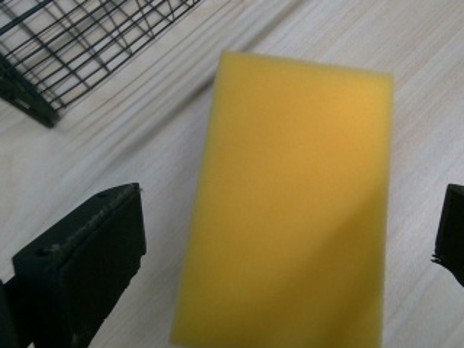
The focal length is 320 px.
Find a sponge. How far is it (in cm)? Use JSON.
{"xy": [289, 202], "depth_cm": 11.3}
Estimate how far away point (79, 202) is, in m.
0.139
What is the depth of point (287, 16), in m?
0.159
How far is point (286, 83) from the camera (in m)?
0.121
